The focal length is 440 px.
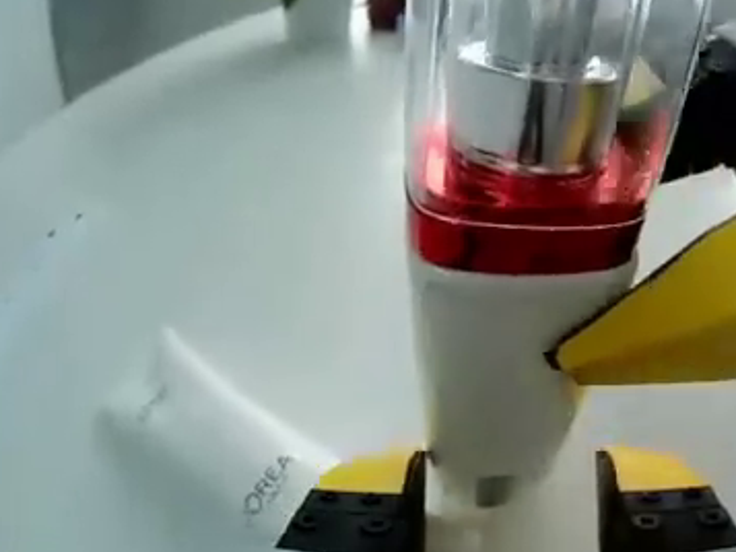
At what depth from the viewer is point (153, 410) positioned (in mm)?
188

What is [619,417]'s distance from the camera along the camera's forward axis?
0.157 m

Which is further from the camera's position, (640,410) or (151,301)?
(151,301)

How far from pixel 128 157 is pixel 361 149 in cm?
27.7

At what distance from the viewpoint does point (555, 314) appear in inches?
2.49

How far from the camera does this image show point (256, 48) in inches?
30.35

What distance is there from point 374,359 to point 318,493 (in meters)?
0.111

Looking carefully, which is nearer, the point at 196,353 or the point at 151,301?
the point at 196,353

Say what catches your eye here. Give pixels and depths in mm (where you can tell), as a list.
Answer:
- white tube [215, 450]: 149 mm
- white table [102, 254]
- pump bottle [524, 254]: 60 mm

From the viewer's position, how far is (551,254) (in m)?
0.059

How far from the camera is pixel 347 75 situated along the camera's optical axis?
1.790ft

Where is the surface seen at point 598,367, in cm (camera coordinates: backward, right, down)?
(-5.9, 3.5, 1.5)

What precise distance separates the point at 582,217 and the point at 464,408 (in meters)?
0.047

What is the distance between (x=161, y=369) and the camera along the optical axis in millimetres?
208

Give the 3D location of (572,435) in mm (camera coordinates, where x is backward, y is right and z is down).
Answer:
(-156, 80, 67)

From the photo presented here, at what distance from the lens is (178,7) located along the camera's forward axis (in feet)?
6.361

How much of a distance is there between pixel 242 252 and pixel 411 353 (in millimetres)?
134

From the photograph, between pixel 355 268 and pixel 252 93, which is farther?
pixel 252 93
